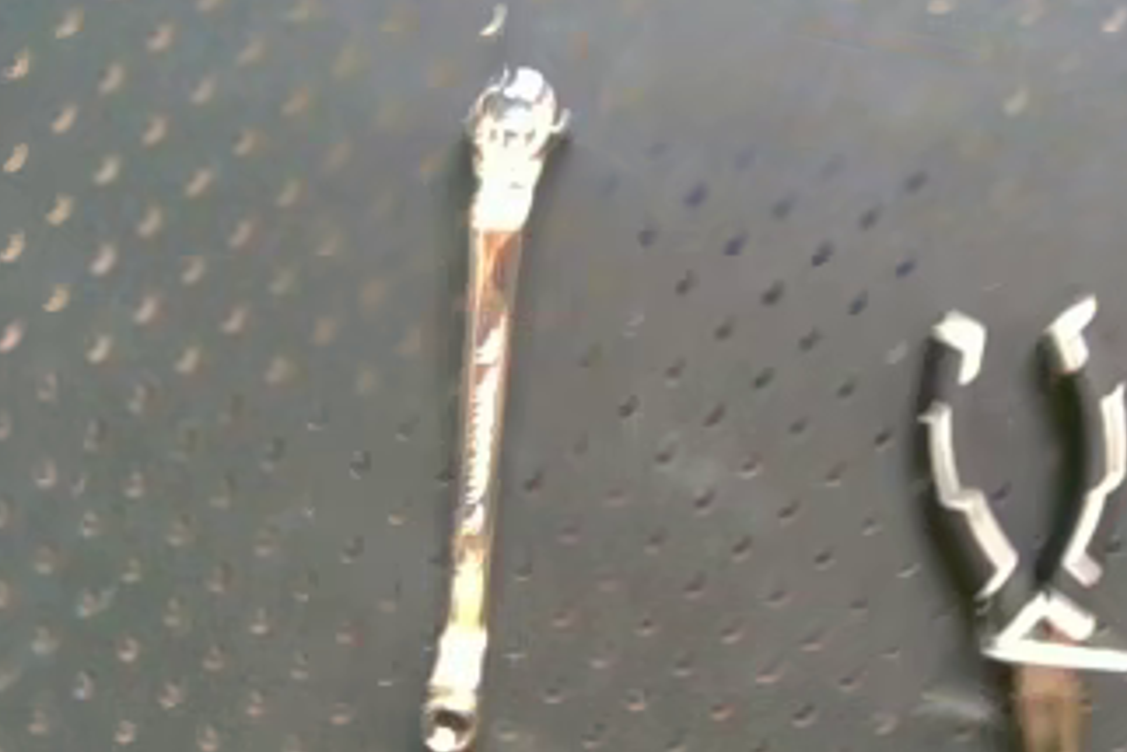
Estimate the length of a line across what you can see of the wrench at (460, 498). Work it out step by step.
Real span ~ 18.2 cm
Opposite edges: (423, 744), (526, 66)
Span in the image = sqrt((526 - 423)**2 + (744 - 66)**2) = 686 px
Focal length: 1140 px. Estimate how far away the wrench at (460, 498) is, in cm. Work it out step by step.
Depth = focal length * real span / span in the image = 1140 * 18.2 / 686 = 30.2 cm
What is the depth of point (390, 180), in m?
0.29
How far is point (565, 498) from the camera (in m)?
0.31
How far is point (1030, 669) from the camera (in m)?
0.32
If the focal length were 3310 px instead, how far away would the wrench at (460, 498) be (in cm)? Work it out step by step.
Depth = focal length * real span / span in the image = 3310 * 18.2 / 686 = 87.8 cm
